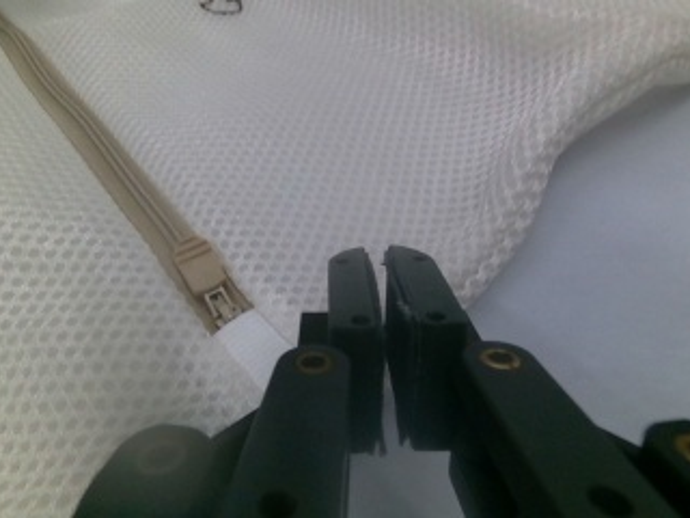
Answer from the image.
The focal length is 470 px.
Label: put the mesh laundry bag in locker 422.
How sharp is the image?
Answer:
The image is somewhat soft and low in resolution.
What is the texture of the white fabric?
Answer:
Mesh
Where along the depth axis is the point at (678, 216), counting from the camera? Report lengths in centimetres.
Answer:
14.9 cm
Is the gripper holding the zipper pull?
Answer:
No, the gripper isn't holding the zipper pull.
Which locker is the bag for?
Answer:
Locker 422
